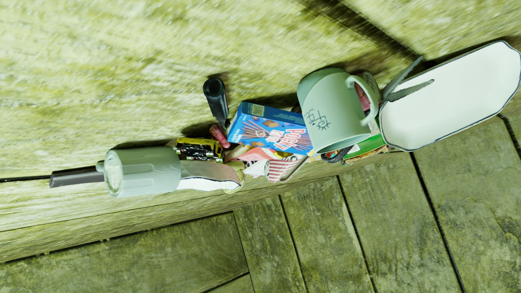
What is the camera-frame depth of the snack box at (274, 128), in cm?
60.6
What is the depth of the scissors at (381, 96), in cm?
62.6
